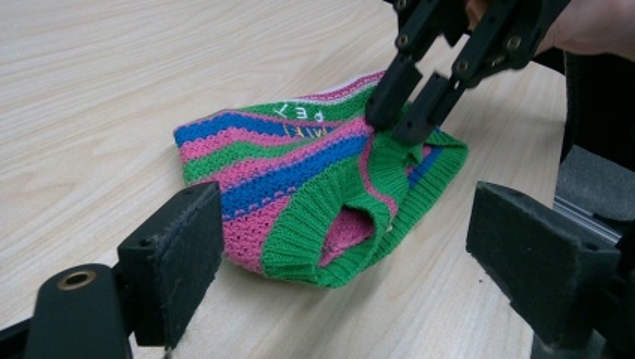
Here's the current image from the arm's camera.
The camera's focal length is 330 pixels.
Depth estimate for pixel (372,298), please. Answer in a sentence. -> It's about 162 millimetres away.
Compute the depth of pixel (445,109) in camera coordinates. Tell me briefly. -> Depth: 171 millimetres.
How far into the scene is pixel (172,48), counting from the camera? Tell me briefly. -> Somewhere near 283 millimetres.
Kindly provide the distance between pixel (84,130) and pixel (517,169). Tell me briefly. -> About 306 millimetres, straight-line.
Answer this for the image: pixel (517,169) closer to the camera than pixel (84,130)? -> nope
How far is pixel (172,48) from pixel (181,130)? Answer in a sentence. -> That's roughly 144 millimetres.
